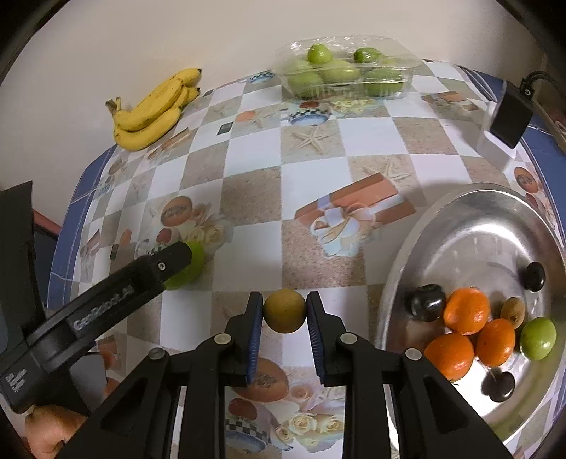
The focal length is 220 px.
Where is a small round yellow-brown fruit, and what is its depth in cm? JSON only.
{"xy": [285, 310], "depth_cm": 11.0}
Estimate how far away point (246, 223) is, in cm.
19.6
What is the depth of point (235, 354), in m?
0.073
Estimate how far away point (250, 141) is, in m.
0.232
